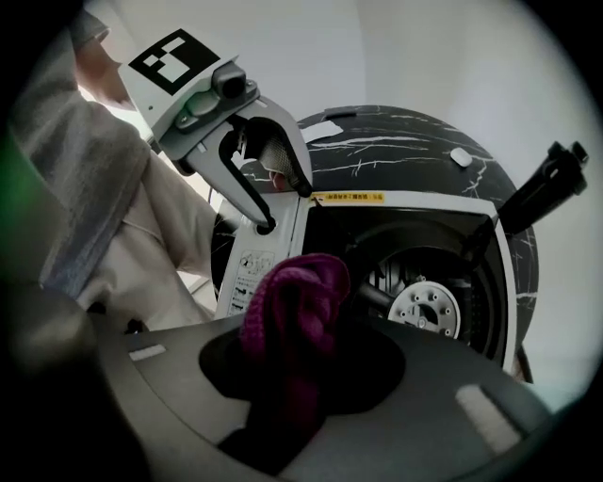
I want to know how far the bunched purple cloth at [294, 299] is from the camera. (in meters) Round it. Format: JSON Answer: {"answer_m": 0.08}
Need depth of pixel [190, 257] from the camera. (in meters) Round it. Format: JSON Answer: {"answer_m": 0.24}
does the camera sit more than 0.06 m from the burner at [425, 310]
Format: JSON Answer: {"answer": true}
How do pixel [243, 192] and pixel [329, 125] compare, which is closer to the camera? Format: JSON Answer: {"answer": "pixel [243, 192]"}
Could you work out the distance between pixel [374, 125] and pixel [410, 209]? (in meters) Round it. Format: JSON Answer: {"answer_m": 0.35}
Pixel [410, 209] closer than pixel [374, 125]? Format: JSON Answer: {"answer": true}
